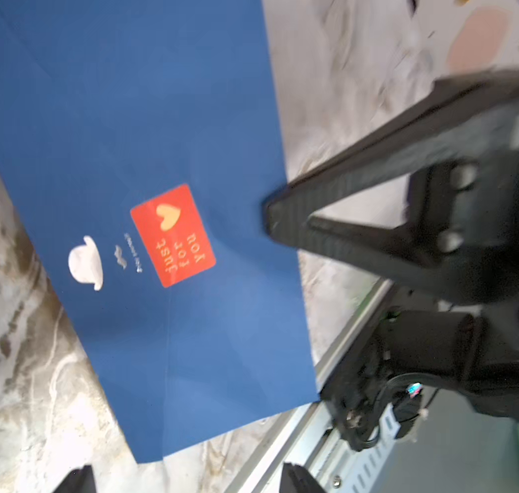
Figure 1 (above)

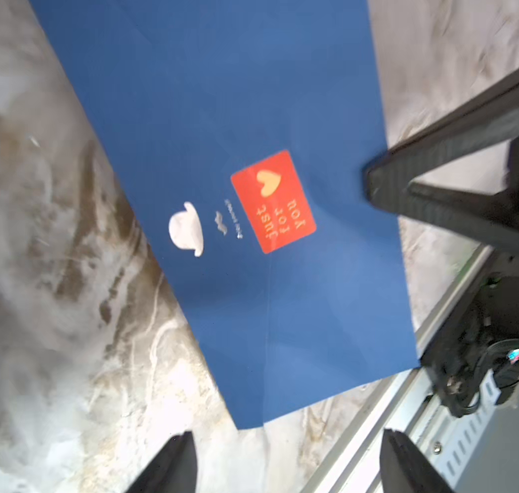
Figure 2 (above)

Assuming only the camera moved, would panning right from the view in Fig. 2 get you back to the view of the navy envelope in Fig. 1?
yes
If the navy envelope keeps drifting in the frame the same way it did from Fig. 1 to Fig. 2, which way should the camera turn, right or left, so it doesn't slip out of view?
right
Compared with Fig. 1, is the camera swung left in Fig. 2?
yes
